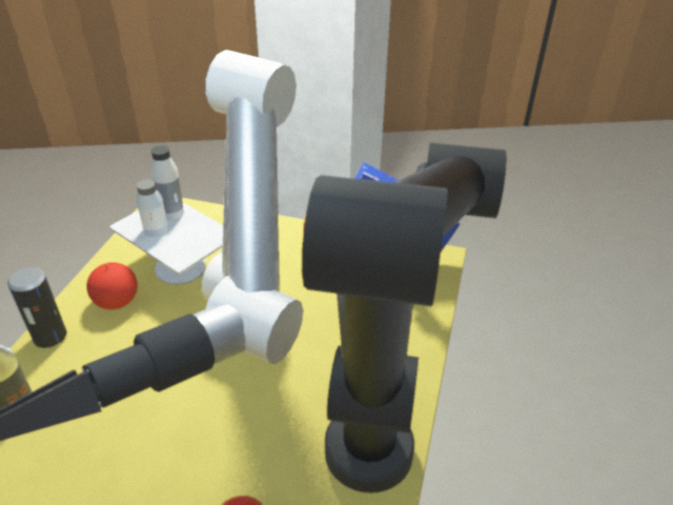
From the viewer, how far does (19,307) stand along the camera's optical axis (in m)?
0.939

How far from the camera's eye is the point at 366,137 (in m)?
2.507

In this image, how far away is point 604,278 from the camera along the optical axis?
99.81 inches

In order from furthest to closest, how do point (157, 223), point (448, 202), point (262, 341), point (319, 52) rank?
point (319, 52) → point (157, 223) → point (262, 341) → point (448, 202)

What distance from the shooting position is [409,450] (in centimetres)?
82.1

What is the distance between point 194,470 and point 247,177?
402mm

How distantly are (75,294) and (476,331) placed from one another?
1570 millimetres

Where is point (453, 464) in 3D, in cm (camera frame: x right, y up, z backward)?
(35.6, -64.3, -187.7)

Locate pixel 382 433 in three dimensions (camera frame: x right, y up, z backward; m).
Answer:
(0.057, -0.226, -0.770)

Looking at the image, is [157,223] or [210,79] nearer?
[210,79]

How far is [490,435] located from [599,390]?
441 mm

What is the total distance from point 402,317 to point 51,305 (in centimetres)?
64.9

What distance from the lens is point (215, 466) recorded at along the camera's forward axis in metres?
0.839

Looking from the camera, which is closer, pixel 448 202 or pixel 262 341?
pixel 448 202

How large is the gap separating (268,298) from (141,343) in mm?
149

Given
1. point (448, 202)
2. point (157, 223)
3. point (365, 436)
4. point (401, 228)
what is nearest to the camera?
point (401, 228)

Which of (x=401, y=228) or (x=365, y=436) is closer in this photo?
(x=401, y=228)

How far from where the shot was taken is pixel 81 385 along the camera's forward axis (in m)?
0.597

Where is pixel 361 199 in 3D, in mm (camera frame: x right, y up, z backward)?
(18, 39, -457)

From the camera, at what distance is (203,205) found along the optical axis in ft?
4.285

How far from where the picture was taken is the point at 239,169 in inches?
30.31

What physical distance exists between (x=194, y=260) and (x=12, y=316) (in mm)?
1655

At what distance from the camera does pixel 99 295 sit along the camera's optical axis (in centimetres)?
101.8
